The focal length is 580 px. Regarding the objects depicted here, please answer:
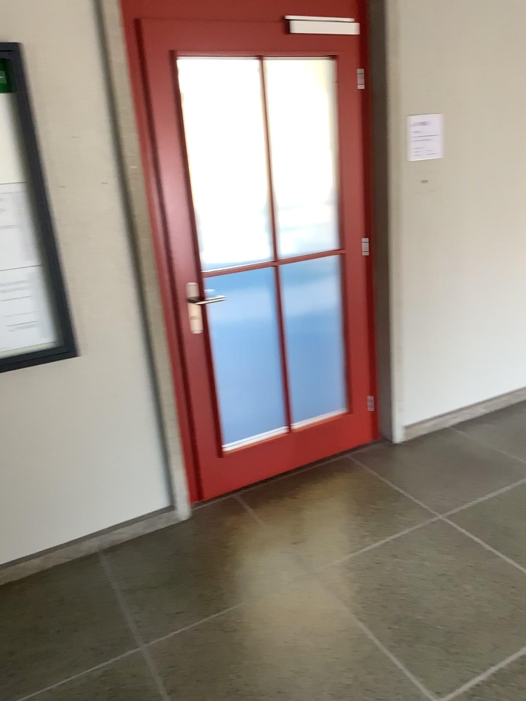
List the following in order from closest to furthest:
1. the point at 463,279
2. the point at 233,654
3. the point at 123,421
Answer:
the point at 233,654
the point at 123,421
the point at 463,279

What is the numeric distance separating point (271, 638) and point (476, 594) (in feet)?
2.47

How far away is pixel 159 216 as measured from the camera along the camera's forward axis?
7.86ft

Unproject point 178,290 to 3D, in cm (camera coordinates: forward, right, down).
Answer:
(254, -36, -23)

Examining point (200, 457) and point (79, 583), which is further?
point (200, 457)

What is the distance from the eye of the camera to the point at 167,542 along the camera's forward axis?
254 cm

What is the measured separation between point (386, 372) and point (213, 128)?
1546 millimetres

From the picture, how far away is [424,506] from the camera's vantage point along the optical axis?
2.64 metres

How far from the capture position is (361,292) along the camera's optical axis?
120 inches

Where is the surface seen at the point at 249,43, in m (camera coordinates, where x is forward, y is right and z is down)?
(2.47, -0.05, -1.27)

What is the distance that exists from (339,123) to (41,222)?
4.79 feet

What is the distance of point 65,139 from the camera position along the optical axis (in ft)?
7.05

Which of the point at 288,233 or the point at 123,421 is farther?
the point at 288,233

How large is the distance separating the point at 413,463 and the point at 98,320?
175 cm

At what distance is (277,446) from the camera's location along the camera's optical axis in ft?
9.77

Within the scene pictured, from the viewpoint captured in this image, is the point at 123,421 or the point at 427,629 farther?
the point at 123,421

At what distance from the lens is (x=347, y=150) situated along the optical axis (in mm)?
2818

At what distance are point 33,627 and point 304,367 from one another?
163cm

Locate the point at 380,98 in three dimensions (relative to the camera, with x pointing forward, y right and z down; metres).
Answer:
(2.77, 0.56, -1.16)

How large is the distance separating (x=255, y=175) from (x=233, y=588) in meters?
1.73

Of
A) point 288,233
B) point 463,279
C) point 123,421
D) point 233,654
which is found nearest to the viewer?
point 233,654

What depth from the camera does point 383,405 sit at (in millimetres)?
3213

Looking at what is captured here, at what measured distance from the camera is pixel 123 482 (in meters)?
2.58
